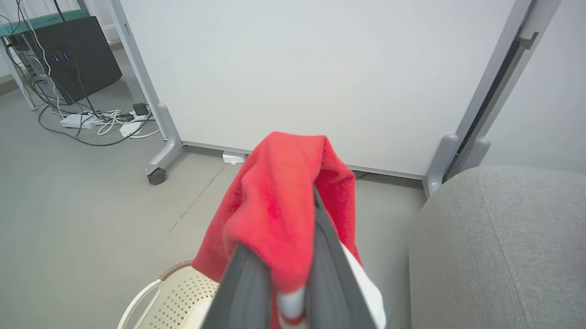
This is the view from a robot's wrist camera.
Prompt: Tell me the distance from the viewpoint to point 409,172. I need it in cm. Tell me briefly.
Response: Estimated at 71.8 centimeters.

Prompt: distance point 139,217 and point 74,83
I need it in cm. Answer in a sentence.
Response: That's roughly 134.9 centimeters.

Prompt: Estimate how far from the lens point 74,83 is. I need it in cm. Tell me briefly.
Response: About 140.5 centimeters.

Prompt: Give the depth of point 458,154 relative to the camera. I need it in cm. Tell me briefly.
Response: 64.0 centimeters from the camera.

